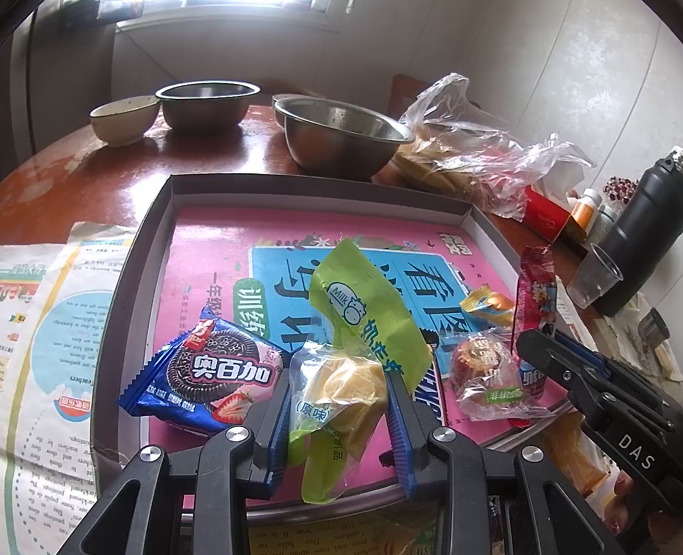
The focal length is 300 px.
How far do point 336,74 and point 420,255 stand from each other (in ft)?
3.81

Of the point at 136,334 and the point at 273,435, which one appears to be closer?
the point at 273,435

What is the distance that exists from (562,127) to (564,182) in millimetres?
585

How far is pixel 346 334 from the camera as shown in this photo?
4.31 inches

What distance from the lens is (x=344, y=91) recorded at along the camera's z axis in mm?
1104

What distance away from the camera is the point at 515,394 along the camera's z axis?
0.438 feet

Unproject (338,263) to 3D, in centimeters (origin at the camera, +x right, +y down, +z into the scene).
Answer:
(-0.1, -0.6, 12.1)

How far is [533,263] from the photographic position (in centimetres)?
14.2

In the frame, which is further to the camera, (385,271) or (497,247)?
(497,247)

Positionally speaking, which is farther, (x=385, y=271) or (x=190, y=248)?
(x=385, y=271)

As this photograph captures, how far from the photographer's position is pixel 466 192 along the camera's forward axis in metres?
0.38

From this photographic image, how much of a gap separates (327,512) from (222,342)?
3.19 inches

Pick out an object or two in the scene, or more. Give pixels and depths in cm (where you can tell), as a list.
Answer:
- tray (154, 241): 16.7 cm
- snack wrappers (226, 379): 10.6 cm
- table (84, 184)
- bowls (339, 133): 27.0 cm

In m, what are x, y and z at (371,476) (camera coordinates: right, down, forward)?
(0.014, 0.090, 0.112)

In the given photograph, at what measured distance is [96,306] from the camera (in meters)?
0.14

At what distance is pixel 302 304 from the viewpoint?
177mm

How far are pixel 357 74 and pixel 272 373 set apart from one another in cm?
132.1

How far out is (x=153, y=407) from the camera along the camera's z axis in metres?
0.09
